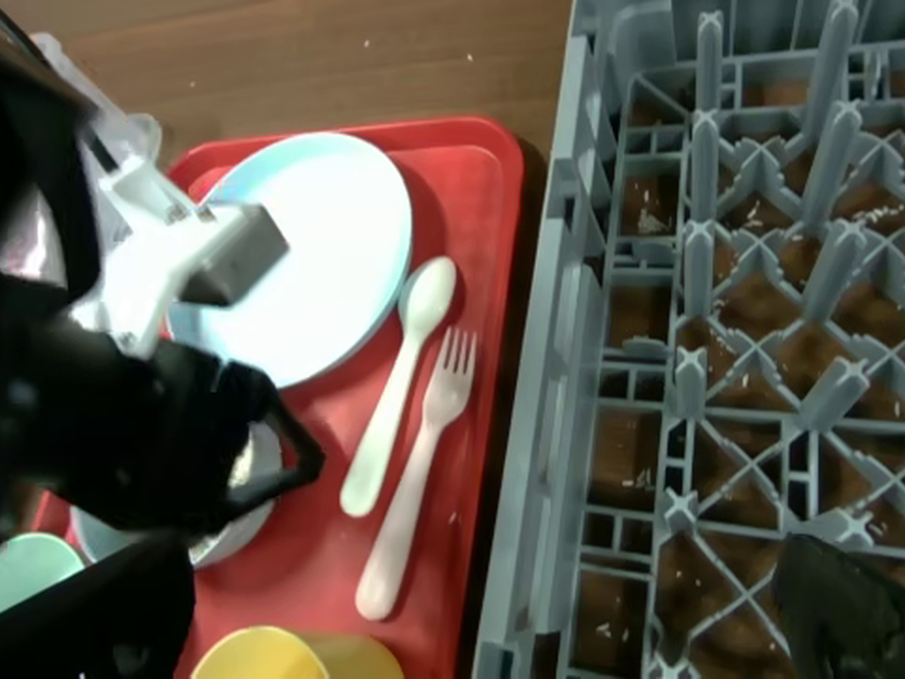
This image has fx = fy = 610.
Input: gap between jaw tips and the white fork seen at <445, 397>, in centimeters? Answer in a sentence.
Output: From the end effector fingertips to the white fork seen at <445, 397> it is 24.2 centimeters.
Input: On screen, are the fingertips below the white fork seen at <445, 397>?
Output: Yes.
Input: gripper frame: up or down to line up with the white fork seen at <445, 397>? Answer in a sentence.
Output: To aim directly at the white fork seen at <445, 397>, the end effector must shift, in its own frame, down.
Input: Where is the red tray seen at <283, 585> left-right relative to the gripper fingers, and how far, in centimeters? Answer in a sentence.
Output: The left-right offset of the red tray seen at <283, 585> with respect to the end effector is 11.1 centimeters left.
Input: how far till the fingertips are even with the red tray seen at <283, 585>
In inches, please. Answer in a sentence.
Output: For the fingertips to be even with the red tray seen at <283, 585>, the arm must advance 6.8 inches.
